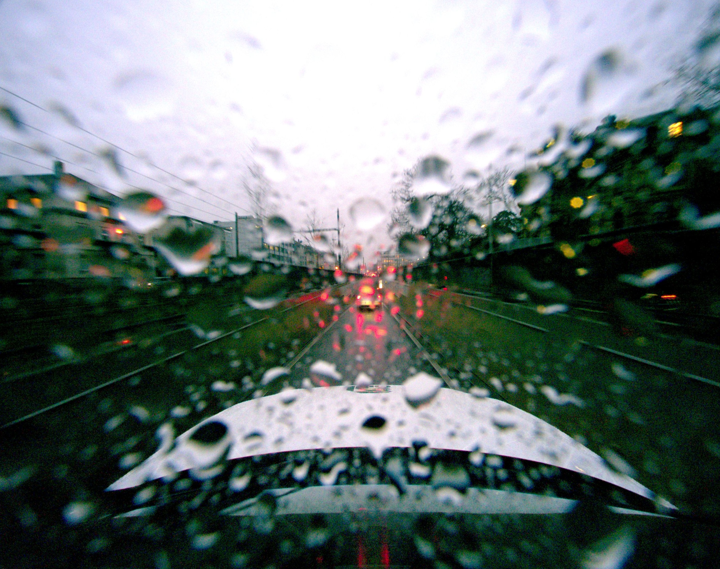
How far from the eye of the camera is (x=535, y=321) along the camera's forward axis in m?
4.13

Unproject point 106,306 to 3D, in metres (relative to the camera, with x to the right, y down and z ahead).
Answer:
(-2.53, 0.23, 2.63)

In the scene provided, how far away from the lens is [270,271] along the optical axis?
22.7ft

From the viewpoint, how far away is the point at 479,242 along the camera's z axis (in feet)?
74.2

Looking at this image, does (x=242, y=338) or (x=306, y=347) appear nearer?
(x=242, y=338)

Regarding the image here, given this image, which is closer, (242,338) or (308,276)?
(242,338)

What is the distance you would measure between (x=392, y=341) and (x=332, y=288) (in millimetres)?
10419

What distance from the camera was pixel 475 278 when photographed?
708 cm

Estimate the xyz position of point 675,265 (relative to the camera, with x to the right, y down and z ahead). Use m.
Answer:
(7.19, -0.39, 6.24)

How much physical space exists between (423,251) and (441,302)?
40.8 m

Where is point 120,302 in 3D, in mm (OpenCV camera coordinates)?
(-2483, 192, 2734)

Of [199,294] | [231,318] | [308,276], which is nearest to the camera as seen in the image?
[199,294]

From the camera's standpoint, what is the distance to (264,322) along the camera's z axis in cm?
594

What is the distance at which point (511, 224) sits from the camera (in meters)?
36.9

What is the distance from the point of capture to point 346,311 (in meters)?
16.7

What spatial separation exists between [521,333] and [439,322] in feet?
18.3

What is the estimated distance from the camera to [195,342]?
354 centimetres

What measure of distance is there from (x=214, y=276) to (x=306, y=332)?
4713 millimetres

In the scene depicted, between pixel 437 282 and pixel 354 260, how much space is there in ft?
162

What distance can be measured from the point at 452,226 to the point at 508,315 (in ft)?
141

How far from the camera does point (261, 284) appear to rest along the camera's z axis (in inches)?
251

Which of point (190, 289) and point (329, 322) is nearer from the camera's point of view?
point (190, 289)

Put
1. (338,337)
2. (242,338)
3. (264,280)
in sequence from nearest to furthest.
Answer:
(242,338)
(264,280)
(338,337)
